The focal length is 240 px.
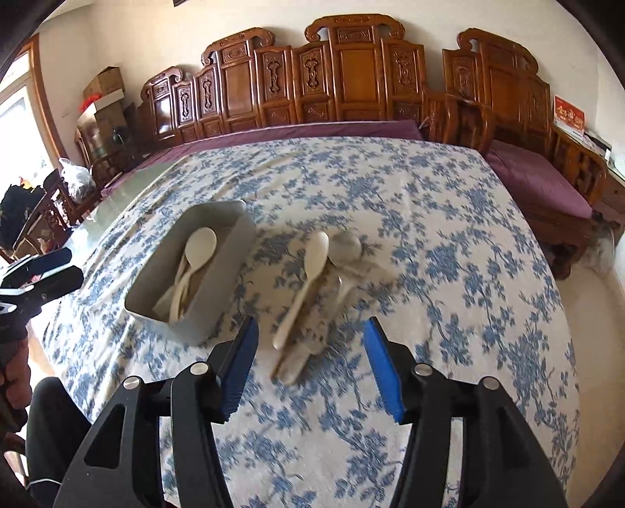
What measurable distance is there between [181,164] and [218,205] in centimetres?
53.2

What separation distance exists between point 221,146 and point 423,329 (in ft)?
4.135

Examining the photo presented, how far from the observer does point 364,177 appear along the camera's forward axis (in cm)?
44.2

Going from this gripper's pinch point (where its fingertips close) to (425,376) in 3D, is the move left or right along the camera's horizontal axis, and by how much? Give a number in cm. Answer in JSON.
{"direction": "right", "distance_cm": 3.7}

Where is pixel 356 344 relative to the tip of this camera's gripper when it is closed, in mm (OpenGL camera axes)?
(45, -44, -99)

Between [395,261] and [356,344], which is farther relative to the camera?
[395,261]

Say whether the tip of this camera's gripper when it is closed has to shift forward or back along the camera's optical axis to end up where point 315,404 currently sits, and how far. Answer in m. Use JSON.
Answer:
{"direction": "forward", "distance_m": 0.064}

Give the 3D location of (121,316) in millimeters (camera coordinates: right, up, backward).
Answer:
(-300, -83, -287)

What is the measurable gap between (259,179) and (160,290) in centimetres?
31.2

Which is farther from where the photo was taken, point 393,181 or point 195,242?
point 393,181

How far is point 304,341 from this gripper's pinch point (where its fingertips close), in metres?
0.117

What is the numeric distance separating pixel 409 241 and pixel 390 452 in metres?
0.261

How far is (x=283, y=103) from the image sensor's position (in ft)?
3.708

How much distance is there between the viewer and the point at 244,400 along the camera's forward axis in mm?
201

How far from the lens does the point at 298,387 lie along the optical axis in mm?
207

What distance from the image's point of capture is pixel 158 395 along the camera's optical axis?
0.206ft

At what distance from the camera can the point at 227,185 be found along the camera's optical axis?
0.499 m

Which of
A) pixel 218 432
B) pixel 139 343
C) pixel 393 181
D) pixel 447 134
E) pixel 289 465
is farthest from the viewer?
pixel 447 134

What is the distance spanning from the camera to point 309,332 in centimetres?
24.5

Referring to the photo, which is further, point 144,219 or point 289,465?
point 144,219

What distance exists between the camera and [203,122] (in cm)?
130.4

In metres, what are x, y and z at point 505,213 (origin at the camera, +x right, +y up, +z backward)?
(0.355, 0.091, -0.325)

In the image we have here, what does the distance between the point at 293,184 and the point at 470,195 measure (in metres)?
0.350

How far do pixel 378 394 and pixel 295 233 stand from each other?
24.6cm

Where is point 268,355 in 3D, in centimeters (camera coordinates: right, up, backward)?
(-4.3, -9.4, -23.3)

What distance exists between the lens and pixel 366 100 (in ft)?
3.309

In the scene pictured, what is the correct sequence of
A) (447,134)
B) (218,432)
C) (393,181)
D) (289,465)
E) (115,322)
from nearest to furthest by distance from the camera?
(289,465) < (218,432) < (115,322) < (393,181) < (447,134)
